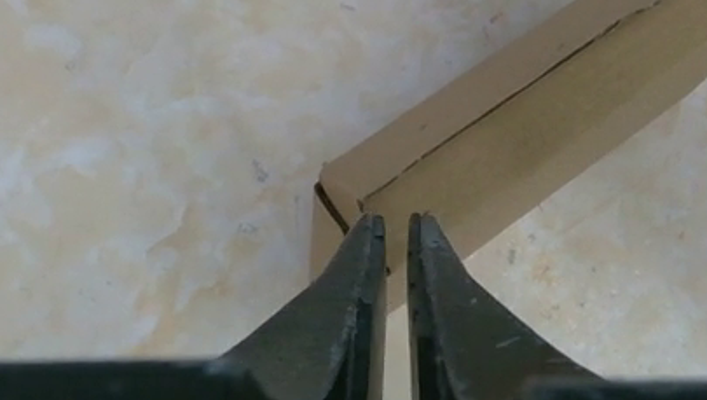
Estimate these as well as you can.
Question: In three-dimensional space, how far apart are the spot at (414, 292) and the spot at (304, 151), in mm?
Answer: Looks like 238 millimeters.

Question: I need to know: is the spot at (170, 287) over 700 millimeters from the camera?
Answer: No.

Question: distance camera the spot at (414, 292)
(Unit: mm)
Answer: The camera is 103 millimeters from the spot at (414, 292).

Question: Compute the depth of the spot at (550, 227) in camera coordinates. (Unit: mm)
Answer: Estimated at 335 millimeters.

